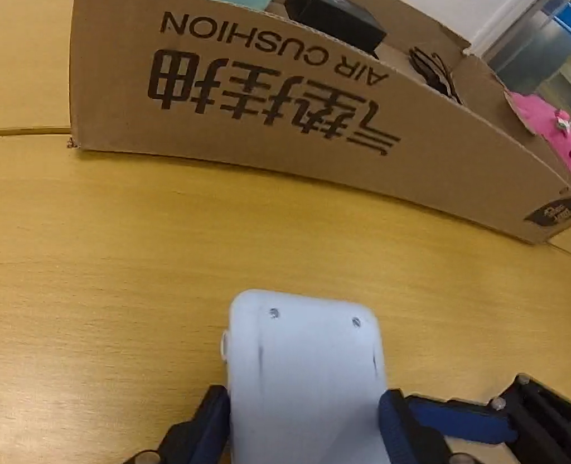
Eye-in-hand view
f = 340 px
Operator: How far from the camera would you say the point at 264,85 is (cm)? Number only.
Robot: 13.8
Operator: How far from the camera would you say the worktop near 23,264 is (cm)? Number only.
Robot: 11.3
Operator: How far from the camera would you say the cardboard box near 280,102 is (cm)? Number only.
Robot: 14.7
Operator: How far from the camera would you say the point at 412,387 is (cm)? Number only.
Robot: 14.9
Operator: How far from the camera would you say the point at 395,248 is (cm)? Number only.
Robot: 19.8
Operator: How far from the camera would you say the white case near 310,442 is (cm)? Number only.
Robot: 9.5
